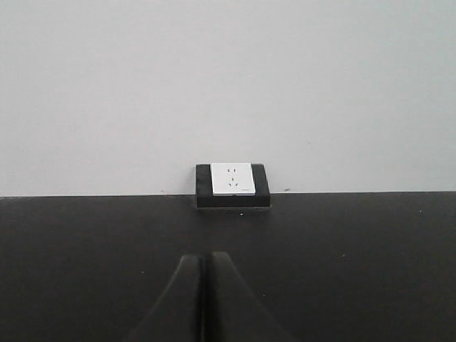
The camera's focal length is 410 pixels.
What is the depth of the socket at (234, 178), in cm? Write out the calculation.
Real span: about 8.4 cm
Edges: (211, 179), (252, 178)
Apparent span = sqrt((252 - 211)^2 + (179 - 178)^2) = 41 px
Depth = focal length * real span / apparent span = 410 * 8.4 / 41 = 84.0 cm
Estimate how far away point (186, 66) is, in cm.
81.1
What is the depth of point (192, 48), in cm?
80.2
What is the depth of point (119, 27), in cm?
78.2
